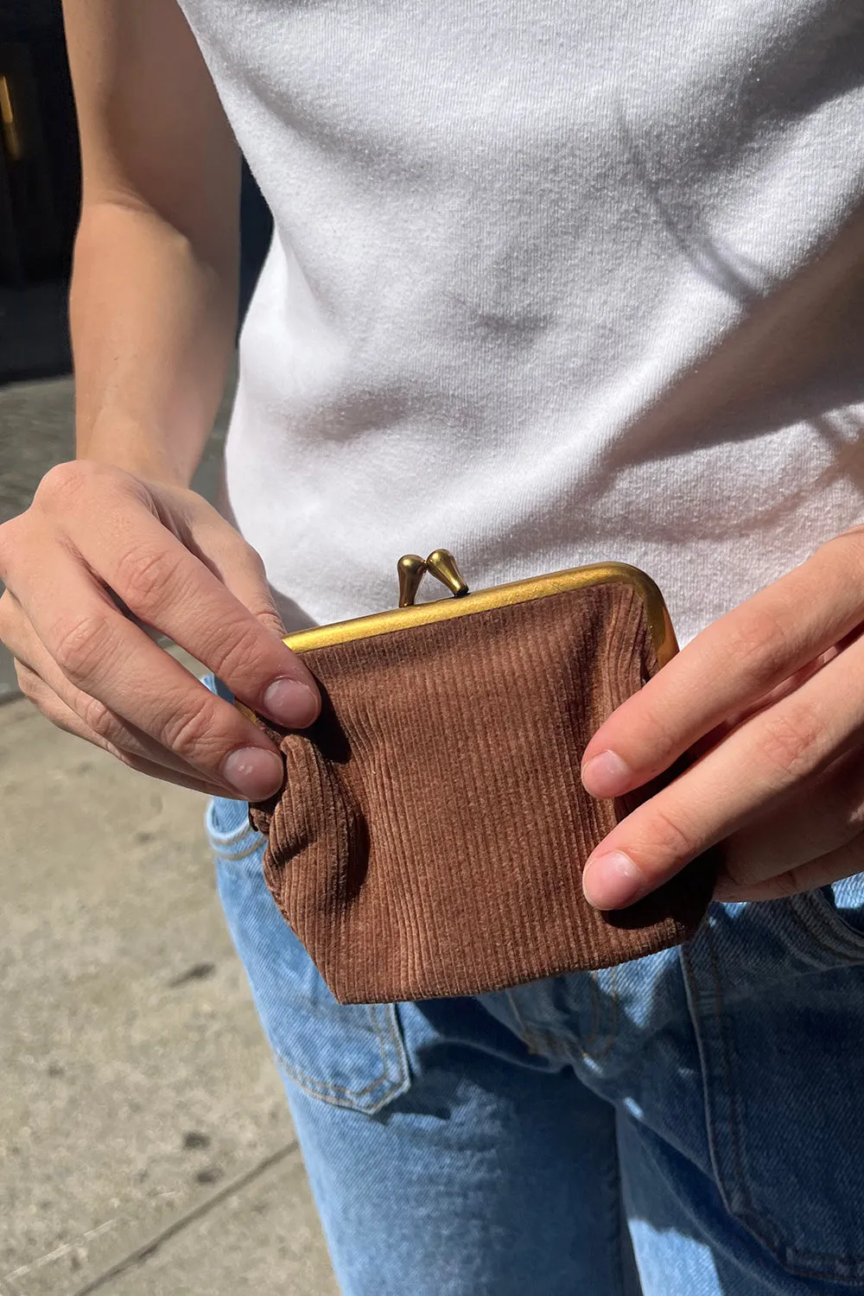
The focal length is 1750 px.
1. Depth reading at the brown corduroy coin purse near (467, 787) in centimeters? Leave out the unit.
45
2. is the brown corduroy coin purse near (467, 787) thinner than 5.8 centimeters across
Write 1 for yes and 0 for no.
0
